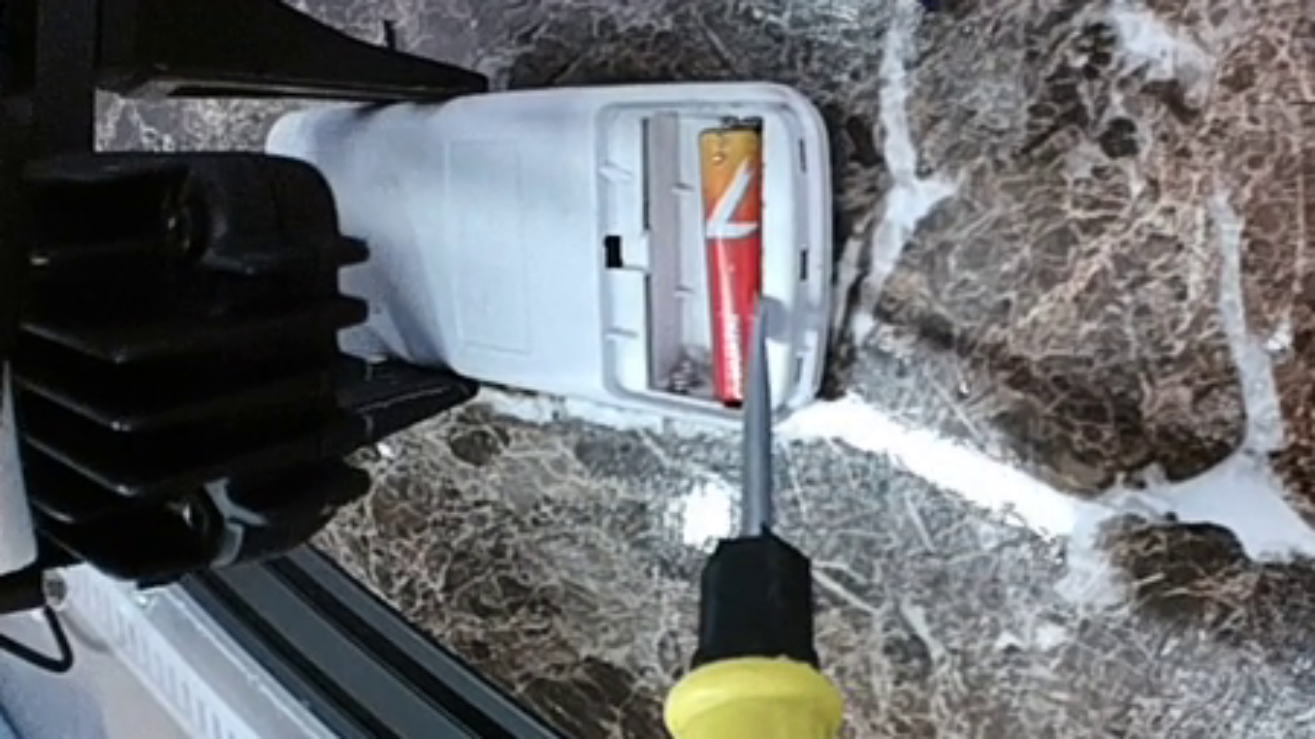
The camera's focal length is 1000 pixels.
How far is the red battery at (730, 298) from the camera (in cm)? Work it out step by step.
True span: about 4.4 cm
Edges: (730, 120), (730, 402)
Apparent span = 402 - 120 = 282 px
Distance = focal length * true span / apparent span = 1000 * 4.4 / 282 = 15.6 cm
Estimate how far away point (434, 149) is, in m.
0.167
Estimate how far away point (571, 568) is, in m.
0.203
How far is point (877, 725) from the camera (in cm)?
17.3
